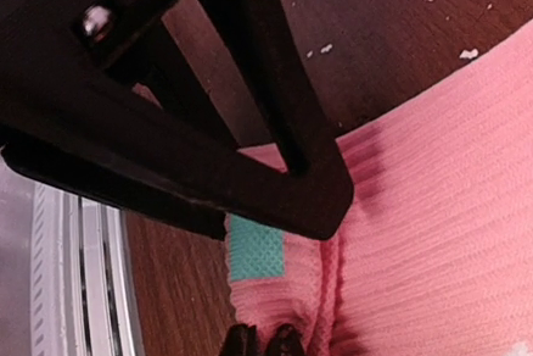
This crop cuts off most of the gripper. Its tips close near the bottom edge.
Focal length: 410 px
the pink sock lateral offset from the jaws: 4 cm right
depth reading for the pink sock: 7 cm
